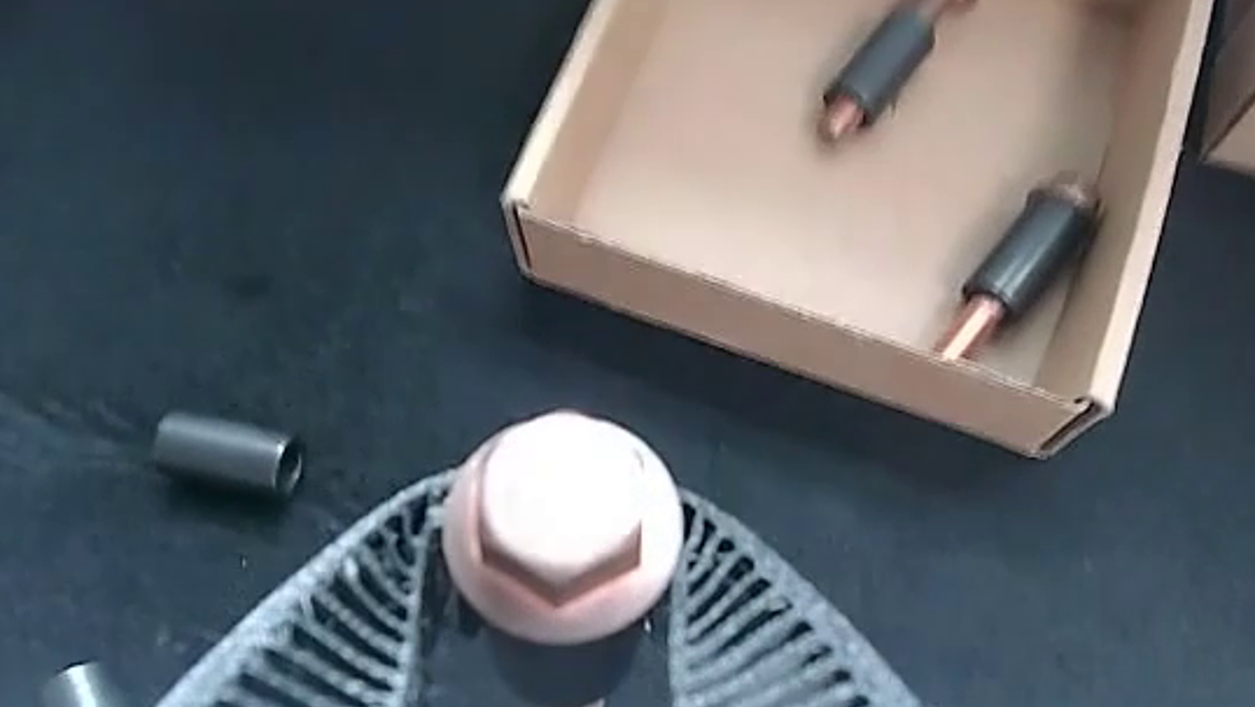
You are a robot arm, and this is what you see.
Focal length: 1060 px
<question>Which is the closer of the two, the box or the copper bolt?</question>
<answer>copper bolt</answer>
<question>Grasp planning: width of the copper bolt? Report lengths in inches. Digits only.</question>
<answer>1.0</answer>
